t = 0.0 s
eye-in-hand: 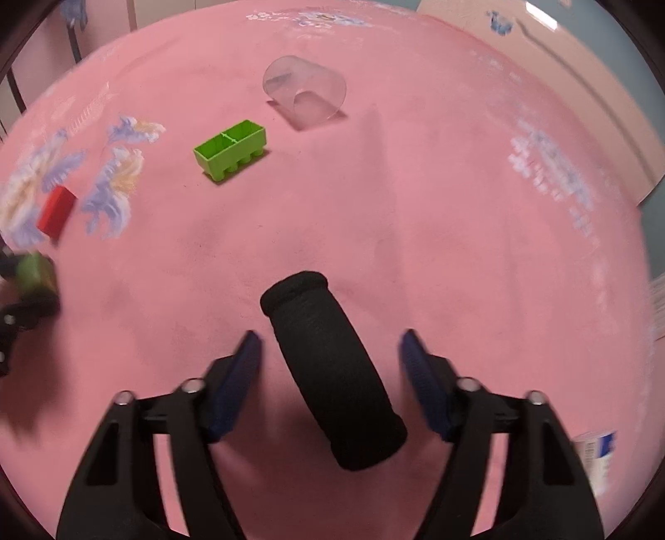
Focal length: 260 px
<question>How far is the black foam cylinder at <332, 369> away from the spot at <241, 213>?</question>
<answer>9.6 centimetres</answer>
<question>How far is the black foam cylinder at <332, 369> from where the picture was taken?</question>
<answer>8.5 centimetres</answer>
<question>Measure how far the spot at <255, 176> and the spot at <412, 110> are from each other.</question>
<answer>17.5 centimetres</answer>
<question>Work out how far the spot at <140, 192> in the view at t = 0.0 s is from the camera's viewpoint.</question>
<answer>12.4 centimetres</answer>
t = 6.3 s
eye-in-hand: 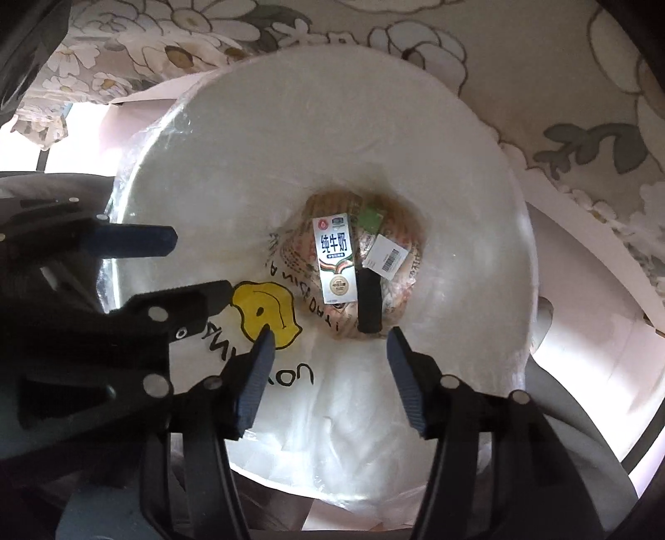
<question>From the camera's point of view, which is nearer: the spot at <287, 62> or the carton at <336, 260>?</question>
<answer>the spot at <287, 62></answer>
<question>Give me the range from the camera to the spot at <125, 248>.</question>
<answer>9.6 centimetres</answer>
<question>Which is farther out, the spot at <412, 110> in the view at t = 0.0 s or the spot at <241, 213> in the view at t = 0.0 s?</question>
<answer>the spot at <412, 110> in the view at t = 0.0 s</answer>
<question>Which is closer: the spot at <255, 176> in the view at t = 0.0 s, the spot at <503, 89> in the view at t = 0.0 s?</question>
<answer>the spot at <255, 176> in the view at t = 0.0 s</answer>
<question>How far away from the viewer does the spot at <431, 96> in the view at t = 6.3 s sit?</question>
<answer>7.2 centimetres</answer>
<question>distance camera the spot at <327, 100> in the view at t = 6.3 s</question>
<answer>11.1 centimetres</answer>
